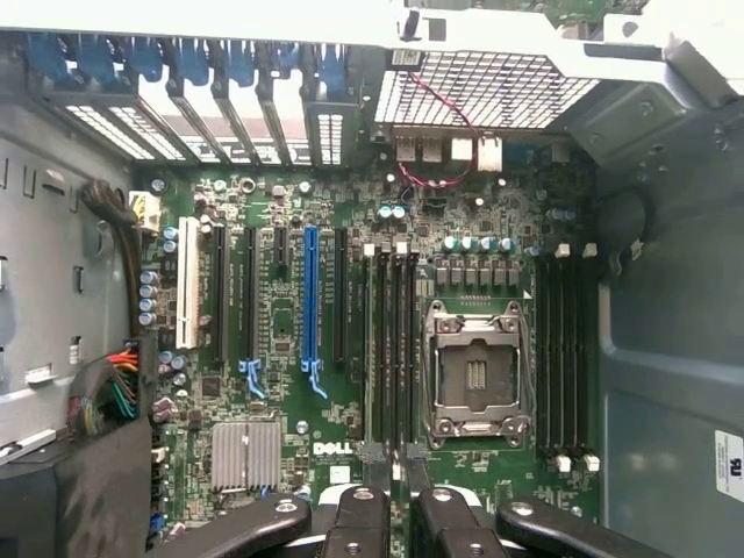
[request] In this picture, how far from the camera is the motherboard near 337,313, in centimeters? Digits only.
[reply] 32.1
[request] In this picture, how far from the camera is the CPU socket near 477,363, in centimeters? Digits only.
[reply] 32.8
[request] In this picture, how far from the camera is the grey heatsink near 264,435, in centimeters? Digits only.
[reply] 31.1
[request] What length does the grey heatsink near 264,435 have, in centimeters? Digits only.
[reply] 4.3
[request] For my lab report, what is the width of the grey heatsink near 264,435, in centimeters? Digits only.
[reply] 2.2
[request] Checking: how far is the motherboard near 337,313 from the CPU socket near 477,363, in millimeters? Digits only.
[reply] 106
